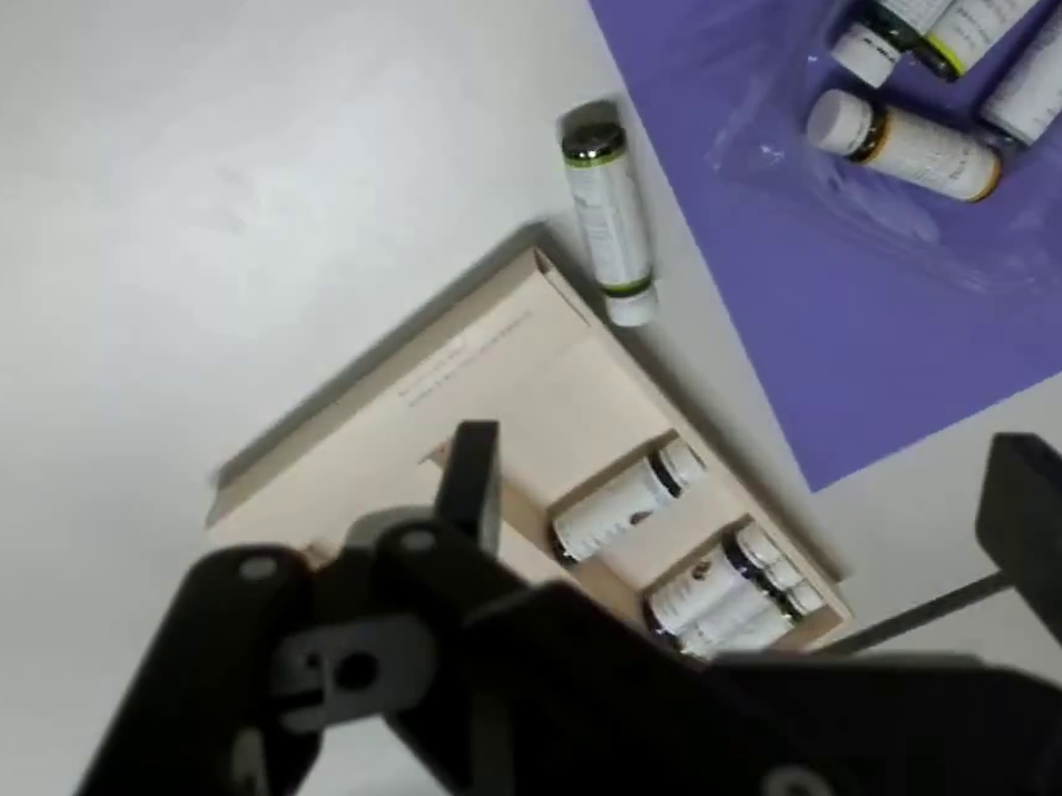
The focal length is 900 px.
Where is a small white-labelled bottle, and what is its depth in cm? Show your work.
Pixel: (609, 219)
Edge pixels: (583, 105), (636, 325)
Size in the image = sqrt((636 - 583)**2 + (325 - 105)**2) = 226 px
True size ~ 8.8 cm
Depth = focal length * true size / size in the image = 900 * 8.8 / 226 = 35.0 cm
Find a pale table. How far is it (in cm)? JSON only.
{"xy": [31, 219], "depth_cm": 31.6}
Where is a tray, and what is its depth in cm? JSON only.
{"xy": [488, 383], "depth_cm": 35.7}
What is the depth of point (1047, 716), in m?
0.09
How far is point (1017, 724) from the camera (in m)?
0.09
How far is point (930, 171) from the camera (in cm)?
34.3
